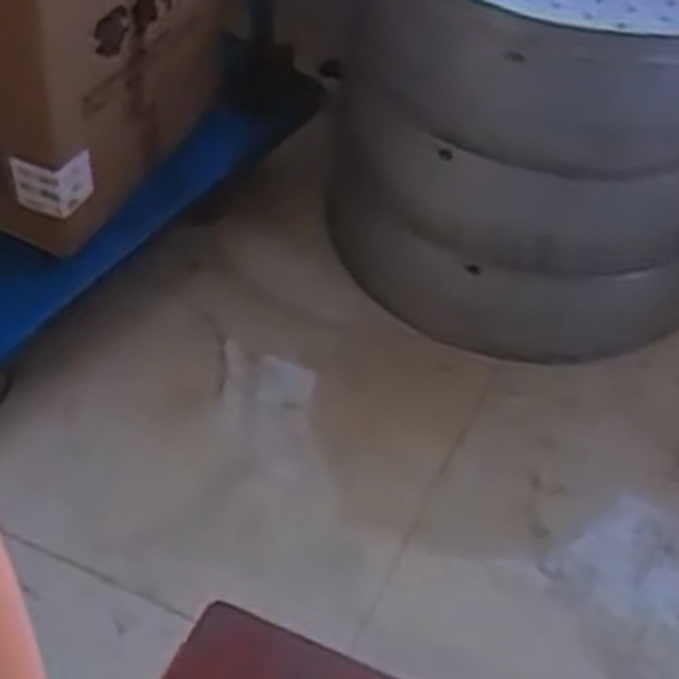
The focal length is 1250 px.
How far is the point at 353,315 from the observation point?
6.271ft

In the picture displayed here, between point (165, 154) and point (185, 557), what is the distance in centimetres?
56.1

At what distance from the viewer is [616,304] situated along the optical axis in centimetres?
181.9

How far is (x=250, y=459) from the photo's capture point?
177.4 centimetres

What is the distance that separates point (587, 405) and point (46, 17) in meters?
0.948

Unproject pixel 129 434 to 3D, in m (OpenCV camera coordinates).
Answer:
(-0.305, 0.138, 1.799)

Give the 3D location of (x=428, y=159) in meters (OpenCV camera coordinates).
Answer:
(0.123, -0.246, 1.723)

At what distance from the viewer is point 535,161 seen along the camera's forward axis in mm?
1631

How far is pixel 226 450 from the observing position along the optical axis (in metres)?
1.788

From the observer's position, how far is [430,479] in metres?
1.741

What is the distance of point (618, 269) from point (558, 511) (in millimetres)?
350

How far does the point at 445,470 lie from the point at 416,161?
43.1cm

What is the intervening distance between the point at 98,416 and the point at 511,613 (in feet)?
2.146

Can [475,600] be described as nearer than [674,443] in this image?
Yes

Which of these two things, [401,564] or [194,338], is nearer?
[401,564]

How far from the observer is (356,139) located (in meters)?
1.837

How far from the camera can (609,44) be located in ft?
4.896

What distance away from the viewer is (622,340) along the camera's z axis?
190.7 centimetres

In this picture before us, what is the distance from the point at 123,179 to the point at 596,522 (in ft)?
2.624

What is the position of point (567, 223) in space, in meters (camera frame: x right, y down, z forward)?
(0.306, -0.156, 1.682)
